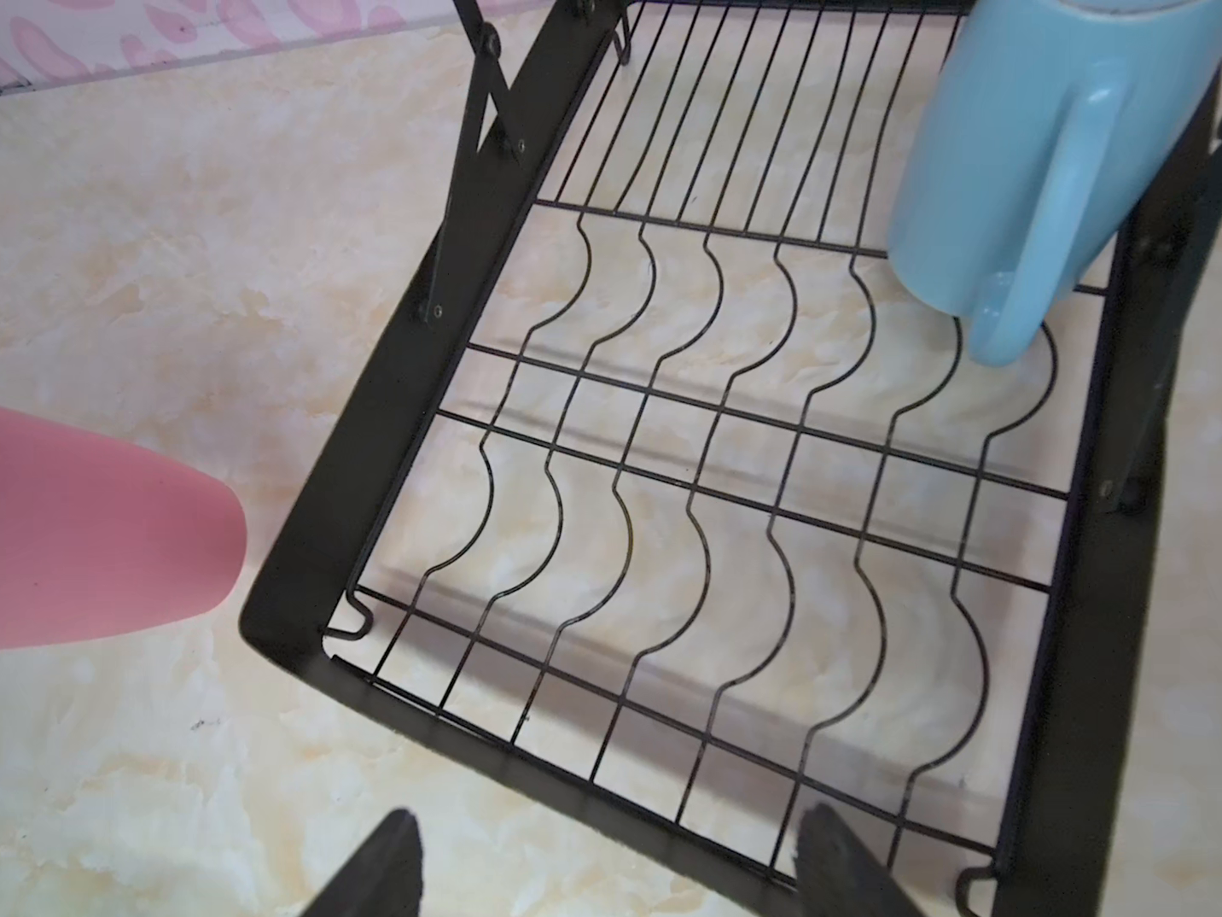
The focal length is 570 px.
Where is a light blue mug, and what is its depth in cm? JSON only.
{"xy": [1070, 90], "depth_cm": 16.7}
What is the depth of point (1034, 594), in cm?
21.3
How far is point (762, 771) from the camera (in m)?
0.218
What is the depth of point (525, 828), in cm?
24.8
